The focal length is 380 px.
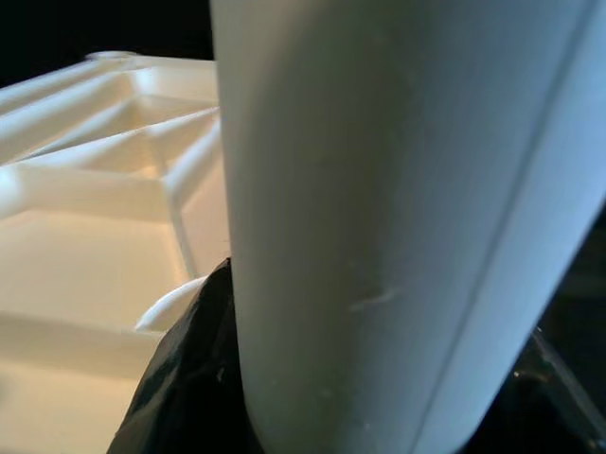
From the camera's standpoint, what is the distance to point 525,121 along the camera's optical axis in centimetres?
4.5

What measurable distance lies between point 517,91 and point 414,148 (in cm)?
1.3

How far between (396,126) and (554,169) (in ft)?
0.07

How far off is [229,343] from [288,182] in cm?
2.9

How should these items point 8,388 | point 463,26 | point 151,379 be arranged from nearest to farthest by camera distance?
point 463,26 < point 151,379 < point 8,388

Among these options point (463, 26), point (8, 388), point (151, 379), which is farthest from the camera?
point (8, 388)

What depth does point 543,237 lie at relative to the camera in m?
0.05

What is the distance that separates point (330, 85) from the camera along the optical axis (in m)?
0.04

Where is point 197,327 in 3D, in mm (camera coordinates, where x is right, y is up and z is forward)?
(-18, -18, 63)

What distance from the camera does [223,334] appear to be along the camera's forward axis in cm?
6.2

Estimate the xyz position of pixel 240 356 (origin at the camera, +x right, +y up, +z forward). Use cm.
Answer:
(-1.0, -2.2, 6.1)

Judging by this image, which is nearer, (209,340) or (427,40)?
(427,40)

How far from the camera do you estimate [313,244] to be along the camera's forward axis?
5.4 cm

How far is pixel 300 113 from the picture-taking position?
0.05 m

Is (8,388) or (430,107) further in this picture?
(8,388)

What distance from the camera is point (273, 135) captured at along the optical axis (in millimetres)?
50

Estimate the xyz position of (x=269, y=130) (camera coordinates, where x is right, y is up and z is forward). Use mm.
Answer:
(-5, 12, 50)

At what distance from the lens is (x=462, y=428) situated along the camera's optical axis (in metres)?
0.06

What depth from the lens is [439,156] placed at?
46 millimetres

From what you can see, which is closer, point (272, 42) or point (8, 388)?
point (272, 42)
